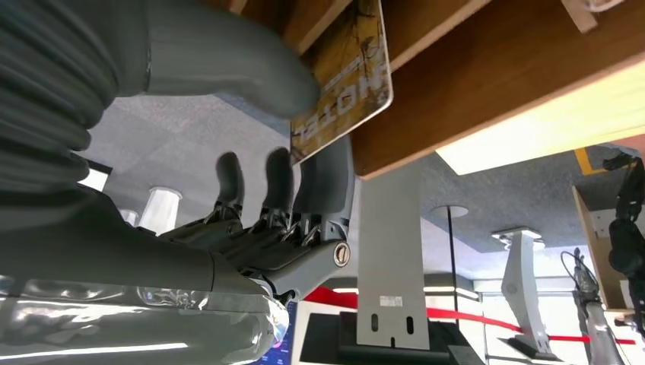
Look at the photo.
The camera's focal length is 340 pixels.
How far do you reckon the spot at pixel (414, 299) is from the spot at pixel (382, 345)? I need it in centimetres.
Answer:
15.0
What's the distance to the spot at pixel (414, 299) from the camera position? I need it in centimetres.
Answer:
95.1
Say the depth of the spot at pixel (382, 345). I need it in centimetres.
Answer:
90.8
